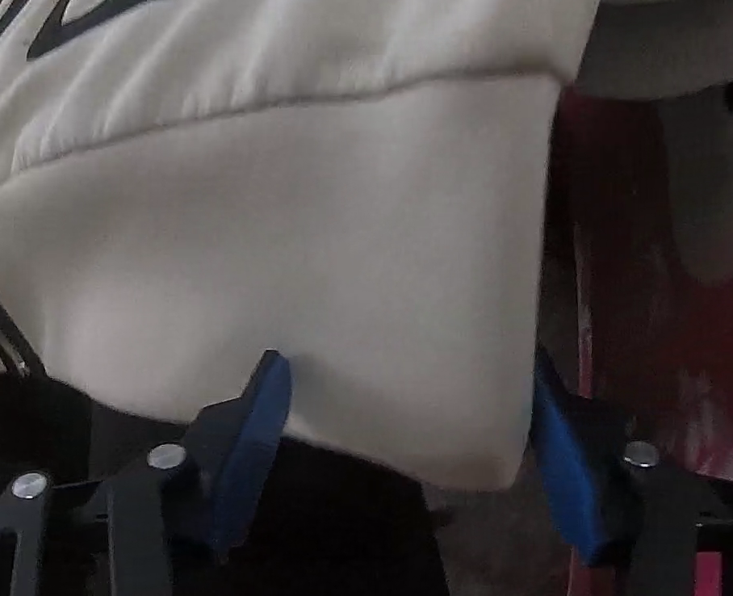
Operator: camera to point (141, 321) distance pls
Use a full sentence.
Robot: The scene depth at point (141, 321) is 5.3 in.
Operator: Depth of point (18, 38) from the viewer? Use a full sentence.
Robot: The camera is separated from point (18, 38) by 5.9 in.
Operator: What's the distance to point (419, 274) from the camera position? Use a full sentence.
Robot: Point (419, 274) lies at roughly 3.7 in from the camera.
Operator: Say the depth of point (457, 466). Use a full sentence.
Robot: Point (457, 466) sits 4.1 in from the camera.
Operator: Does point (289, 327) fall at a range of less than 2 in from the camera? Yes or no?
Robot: No.
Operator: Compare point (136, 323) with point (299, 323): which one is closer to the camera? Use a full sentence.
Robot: The nearer to the camera, of point (136, 323) and point (299, 323), is point (299, 323).
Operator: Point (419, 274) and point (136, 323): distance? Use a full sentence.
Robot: distance from point (419, 274) to point (136, 323) is roughly 3.5 in
